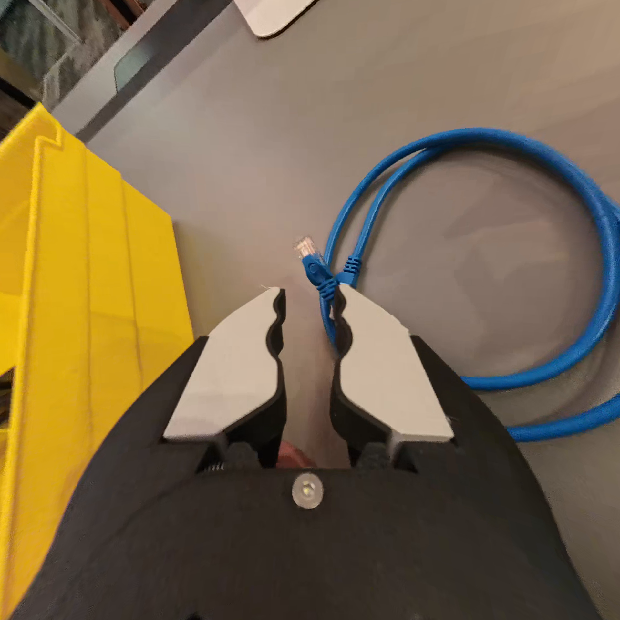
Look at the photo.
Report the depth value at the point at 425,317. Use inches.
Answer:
5.7 inches
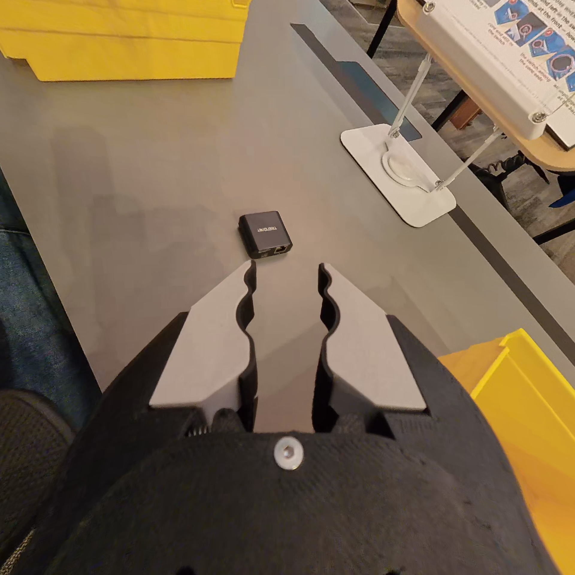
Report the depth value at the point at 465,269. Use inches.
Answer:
16.1 inches
